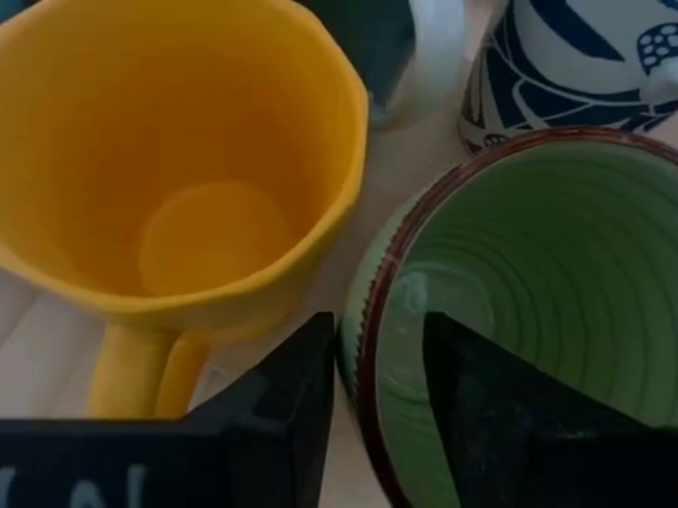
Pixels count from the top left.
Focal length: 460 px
Question: How far from the tips of my gripper is the green mug at (578, 242)?
Options: 59 millimeters | 17 millimeters | 32 millimeters
Answer: 59 millimeters

Question: Please estimate how far the orange-yellow mug at (154, 133) lies ahead of the gripper tips along its pointing axis.
Options: 23 millimeters | 111 millimeters | 39 millimeters | 66 millimeters
Answer: 66 millimeters

Question: need to line up on the orange-yellow mug at (154, 133), how much each way
Options: 76 millimeters left, 43 millimeters up | 76 millimeters right, 43 millimeters up | 76 millimeters right, 43 millimeters down | 76 millimeters left, 43 millimeters down
Answer: 76 millimeters left, 43 millimeters up

